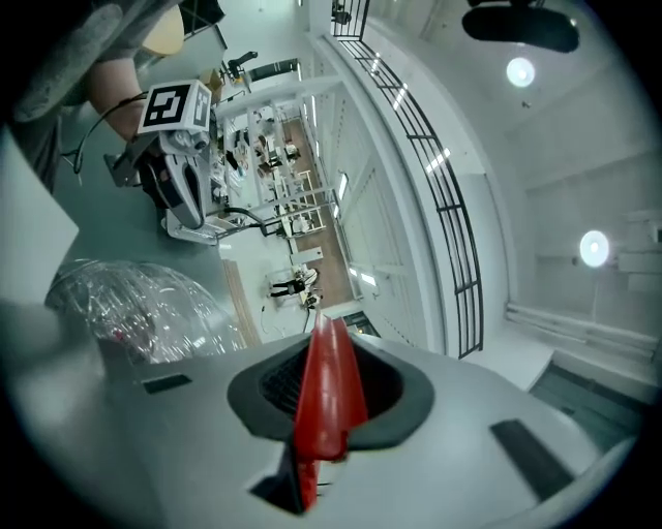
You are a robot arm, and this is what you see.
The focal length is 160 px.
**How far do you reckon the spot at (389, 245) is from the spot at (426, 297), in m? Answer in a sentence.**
The distance from the spot at (389, 245) to the spot at (426, 297) is 1.417 m.

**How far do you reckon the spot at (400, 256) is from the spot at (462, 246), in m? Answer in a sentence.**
The distance from the spot at (400, 256) to the spot at (462, 246) is 1.057 m.

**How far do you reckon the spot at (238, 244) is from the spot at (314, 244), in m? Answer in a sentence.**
The distance from the spot at (238, 244) to the spot at (314, 244) is 3.011 m.

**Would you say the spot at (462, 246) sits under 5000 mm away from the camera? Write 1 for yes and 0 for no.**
1

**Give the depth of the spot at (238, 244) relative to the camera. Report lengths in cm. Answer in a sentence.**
In this image, the depth of the spot at (238, 244) is roughly 289.4 cm.

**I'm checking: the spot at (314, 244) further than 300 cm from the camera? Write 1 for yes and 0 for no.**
1

